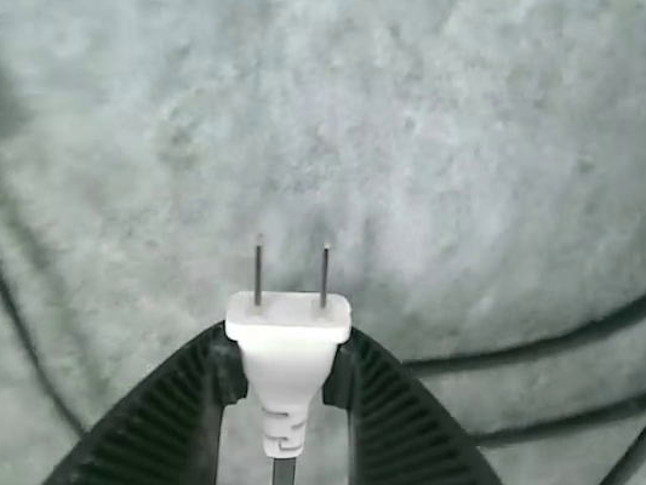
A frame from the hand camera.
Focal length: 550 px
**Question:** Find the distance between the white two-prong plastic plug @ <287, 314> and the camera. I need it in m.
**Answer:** Approximately 0.117 m.

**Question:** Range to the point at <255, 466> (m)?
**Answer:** Roughly 0.162 m.

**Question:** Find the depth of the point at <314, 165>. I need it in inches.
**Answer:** It's roughly 4.9 in from the lens.

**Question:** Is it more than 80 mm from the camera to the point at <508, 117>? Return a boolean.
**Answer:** true

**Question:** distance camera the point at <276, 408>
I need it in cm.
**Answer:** Depth: 12.5 cm.

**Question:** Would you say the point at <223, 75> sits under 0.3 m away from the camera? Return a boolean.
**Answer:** true

